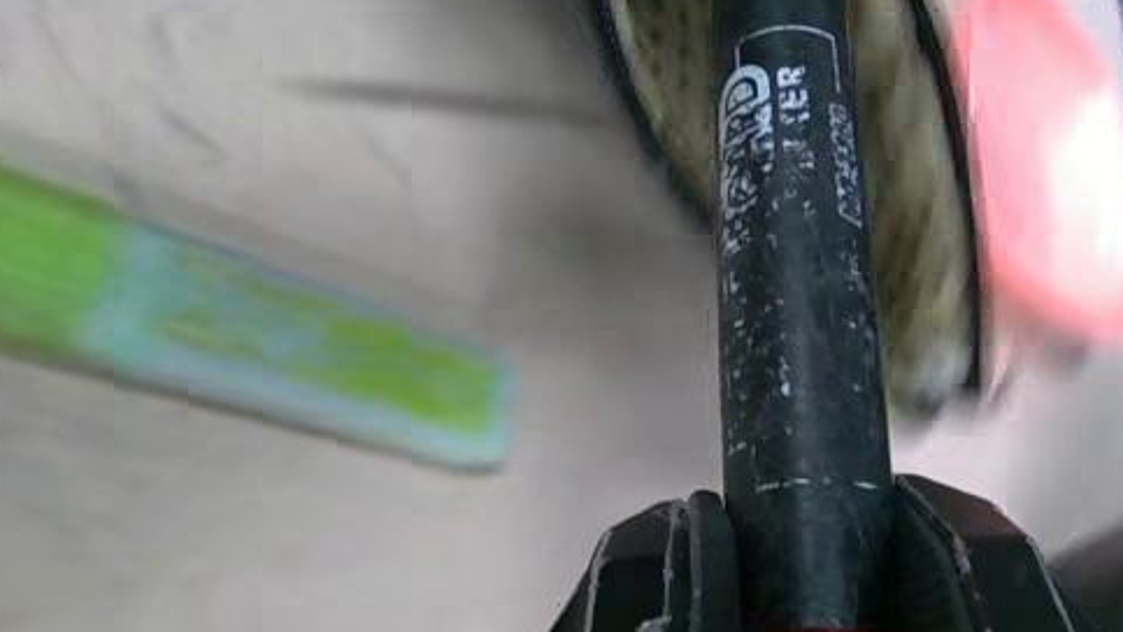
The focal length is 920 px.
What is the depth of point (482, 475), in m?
0.20
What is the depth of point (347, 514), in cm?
17.7
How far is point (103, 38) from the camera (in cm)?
16.0
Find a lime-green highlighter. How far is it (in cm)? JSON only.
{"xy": [87, 286], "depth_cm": 14.8}
